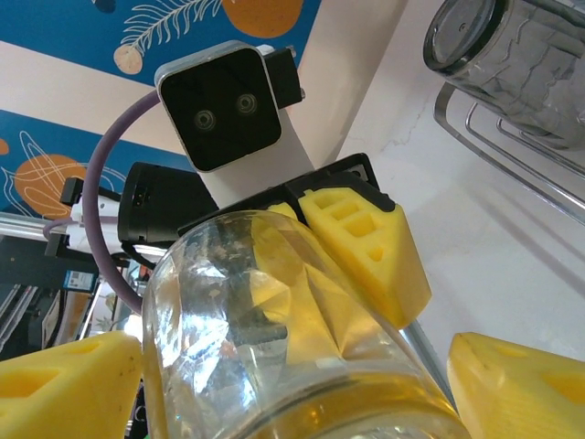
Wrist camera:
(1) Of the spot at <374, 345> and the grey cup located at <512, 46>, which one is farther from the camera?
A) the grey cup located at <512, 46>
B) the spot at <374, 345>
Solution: A)
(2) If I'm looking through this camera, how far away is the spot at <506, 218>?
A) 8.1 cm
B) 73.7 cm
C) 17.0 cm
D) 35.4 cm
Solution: D)
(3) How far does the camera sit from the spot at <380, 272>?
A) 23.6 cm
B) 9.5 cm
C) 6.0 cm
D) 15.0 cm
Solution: B)
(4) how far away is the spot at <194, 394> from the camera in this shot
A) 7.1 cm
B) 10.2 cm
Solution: A)
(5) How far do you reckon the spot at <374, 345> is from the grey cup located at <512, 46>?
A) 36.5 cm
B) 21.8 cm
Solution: B)
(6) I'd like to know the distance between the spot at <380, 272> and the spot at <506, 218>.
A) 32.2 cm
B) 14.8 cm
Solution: A)
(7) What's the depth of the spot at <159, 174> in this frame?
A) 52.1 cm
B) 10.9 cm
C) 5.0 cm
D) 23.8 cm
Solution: D)
